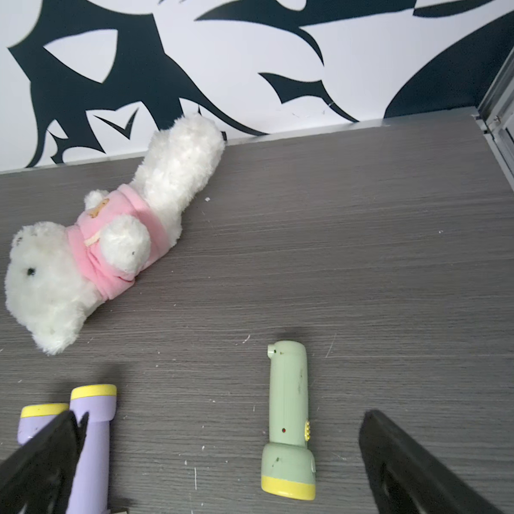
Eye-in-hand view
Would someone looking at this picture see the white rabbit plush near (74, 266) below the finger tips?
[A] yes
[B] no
B
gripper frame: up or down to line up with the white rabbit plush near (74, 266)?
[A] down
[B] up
A
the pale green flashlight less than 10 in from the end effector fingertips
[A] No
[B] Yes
B
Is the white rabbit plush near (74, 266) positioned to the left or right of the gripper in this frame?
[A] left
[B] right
A
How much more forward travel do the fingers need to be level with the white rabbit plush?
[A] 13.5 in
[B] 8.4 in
B
